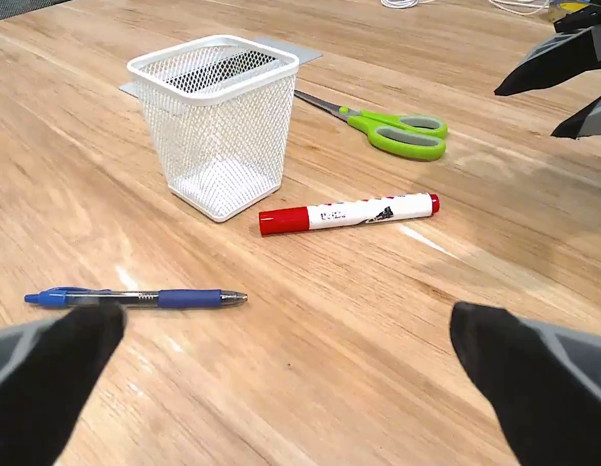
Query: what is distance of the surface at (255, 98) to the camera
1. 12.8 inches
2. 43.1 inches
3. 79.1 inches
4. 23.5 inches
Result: 1
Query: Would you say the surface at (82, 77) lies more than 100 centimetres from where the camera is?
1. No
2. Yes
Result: 1
